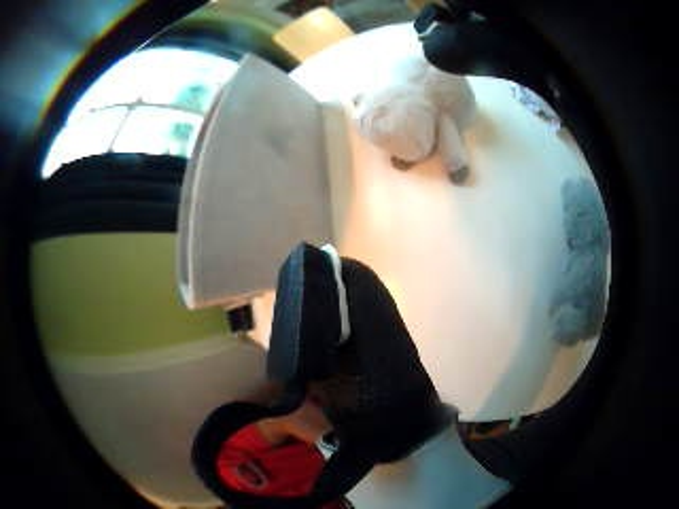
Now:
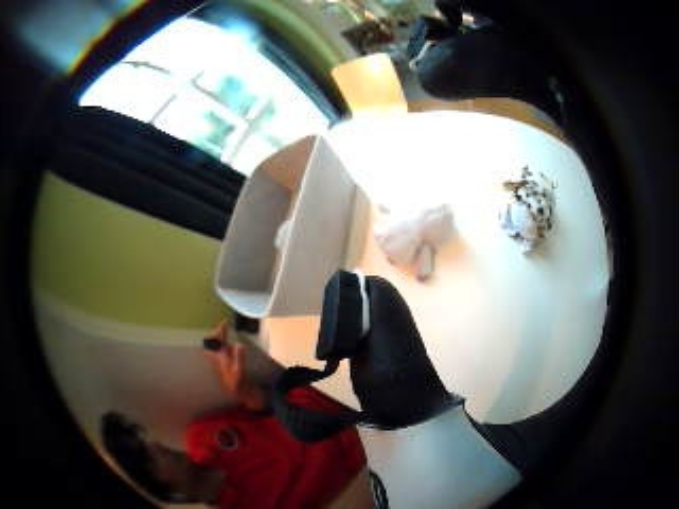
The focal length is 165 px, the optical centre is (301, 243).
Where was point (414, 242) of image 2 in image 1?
[428, 111]
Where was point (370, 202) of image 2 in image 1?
[341, 106]
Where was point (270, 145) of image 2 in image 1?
hidden
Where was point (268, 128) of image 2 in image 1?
hidden
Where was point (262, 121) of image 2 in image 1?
hidden
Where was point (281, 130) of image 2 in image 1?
hidden
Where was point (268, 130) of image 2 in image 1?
hidden
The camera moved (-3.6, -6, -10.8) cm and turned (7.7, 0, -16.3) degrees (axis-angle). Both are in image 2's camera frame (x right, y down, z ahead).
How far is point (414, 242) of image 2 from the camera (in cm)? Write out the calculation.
Match in image 1: (428, 111)
Lens distortion: too large to triangulate
Estimated depth: about 20.3 cm
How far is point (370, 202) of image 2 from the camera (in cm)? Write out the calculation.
Match in image 1: (341, 106)
Lens distortion: too large to triangulate
Estimated depth: about 33.2 cm
